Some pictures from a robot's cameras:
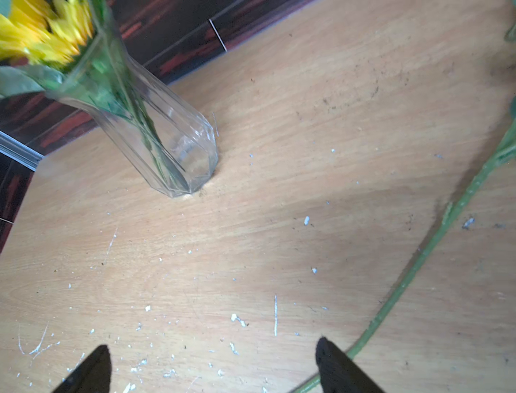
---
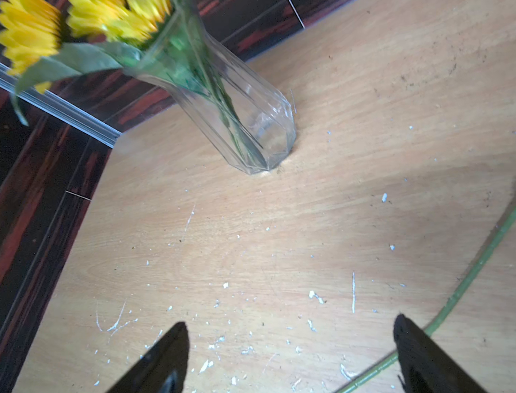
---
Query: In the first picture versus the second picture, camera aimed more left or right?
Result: right
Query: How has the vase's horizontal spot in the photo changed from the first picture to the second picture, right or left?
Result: right
